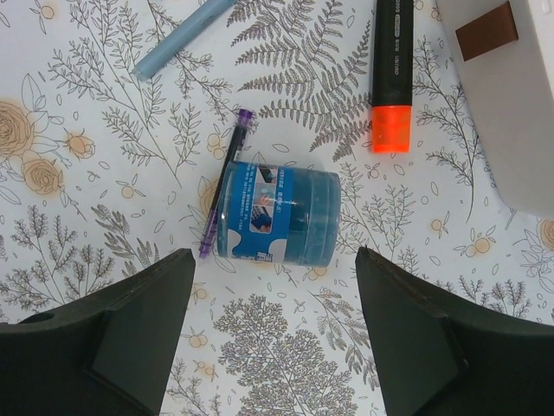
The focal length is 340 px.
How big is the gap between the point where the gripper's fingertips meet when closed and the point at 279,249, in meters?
0.054

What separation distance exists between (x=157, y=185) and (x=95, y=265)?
0.084 metres

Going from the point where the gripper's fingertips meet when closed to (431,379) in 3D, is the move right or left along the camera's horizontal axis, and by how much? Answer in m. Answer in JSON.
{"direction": "right", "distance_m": 0.037}

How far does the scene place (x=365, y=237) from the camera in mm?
266

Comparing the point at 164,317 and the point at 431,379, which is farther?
the point at 164,317

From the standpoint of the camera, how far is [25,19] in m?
0.232

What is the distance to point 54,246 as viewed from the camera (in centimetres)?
26.5

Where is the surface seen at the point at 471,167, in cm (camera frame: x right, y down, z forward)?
(14.7, -3.3, 25.6)

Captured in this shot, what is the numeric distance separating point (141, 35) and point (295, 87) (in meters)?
0.113

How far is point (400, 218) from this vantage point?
264mm

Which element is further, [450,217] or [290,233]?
[450,217]

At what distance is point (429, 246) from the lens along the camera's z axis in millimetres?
268

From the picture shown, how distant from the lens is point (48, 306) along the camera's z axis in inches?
10.86

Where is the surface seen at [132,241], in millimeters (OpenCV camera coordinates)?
(-114, 23, 265)

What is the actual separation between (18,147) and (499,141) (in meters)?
0.345

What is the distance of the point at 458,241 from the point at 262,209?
0.557ft

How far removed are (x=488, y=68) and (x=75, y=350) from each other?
0.252 metres

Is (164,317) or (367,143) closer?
(164,317)

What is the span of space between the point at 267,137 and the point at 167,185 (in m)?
0.083

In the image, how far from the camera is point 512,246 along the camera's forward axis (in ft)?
0.883

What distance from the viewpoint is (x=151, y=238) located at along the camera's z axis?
0.869ft

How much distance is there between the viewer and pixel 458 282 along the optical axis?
10.82 inches

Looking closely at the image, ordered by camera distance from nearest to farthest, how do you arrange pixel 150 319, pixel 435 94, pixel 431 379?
pixel 431 379
pixel 150 319
pixel 435 94

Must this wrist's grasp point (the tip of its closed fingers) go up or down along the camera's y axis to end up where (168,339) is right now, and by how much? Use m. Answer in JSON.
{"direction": "down", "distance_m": 0.025}

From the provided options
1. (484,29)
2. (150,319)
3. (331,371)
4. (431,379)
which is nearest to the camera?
(431,379)

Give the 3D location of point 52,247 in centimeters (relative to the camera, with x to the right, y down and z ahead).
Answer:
(-17.7, 2.8, 26.5)

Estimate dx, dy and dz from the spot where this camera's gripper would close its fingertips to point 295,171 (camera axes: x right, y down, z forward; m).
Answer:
(0.013, -0.045, 0.065)
